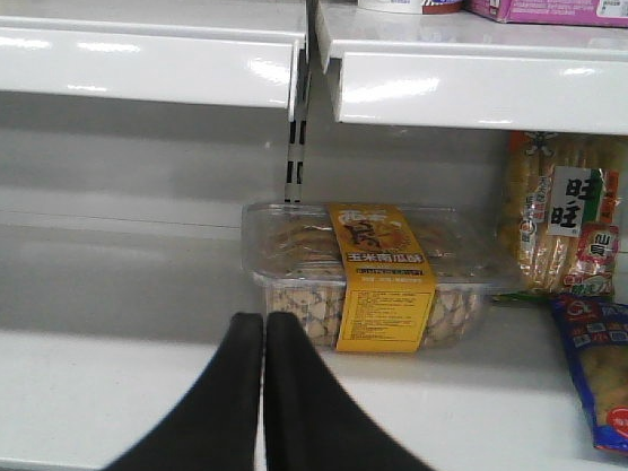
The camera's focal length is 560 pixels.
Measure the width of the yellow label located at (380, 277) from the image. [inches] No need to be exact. 3 inches
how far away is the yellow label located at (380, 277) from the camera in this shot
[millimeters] 455 millimeters
